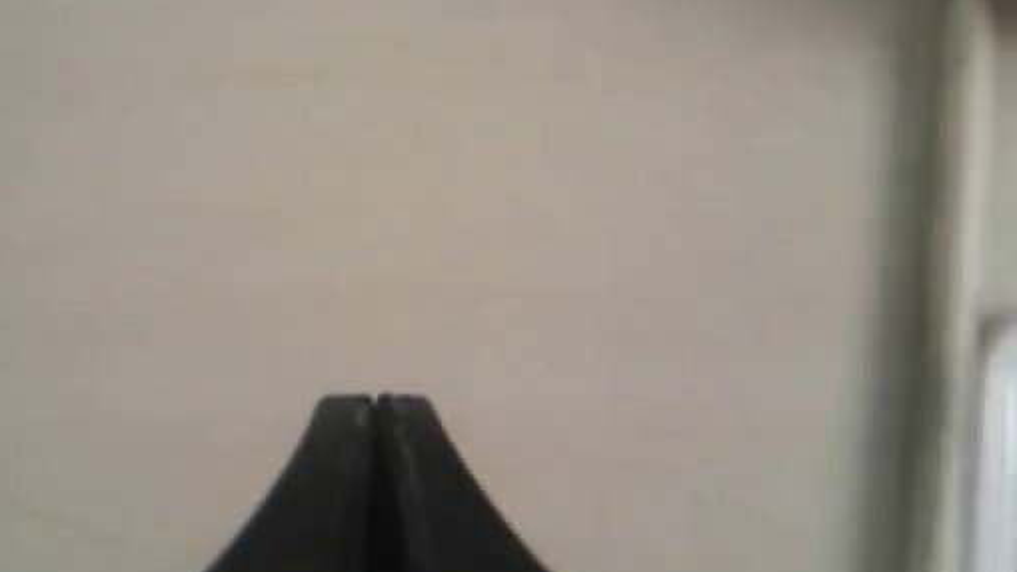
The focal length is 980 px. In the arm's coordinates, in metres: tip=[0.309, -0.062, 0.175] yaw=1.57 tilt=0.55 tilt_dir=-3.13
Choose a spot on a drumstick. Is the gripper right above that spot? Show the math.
Drumstick: pixel (948, 273)
Spot straight below the gripper: (382, 420)
Error right in the picture ≈ 0.183 m
Error up in the picture ≈ 0.047 m
Picture right, in the arm's axes = (cos(yaw), sin(yaw)) = (cos(1.57), sin(1.57)) = (0.001, 1.000)
Picture up, in the arm's axes = (-sin(yaw), cos(yaw)) = (-1.000, 0.001)
Move = error right * picture right + error up * picture up = 0.183 * (0.001, 1.000) + 0.047 * (-1.000, 0.001) = (-0.047, 0.183) m
Goal = tip + move = (0.309, -0.062) + (-0.047, 0.183) = (0.262, 0.121) m
Distance to move = sqrt((-0.047)^2 + 0.183^2) = 0.189 m
Lined up (within 0.02 m)? 0.189 >= 0.02, so no
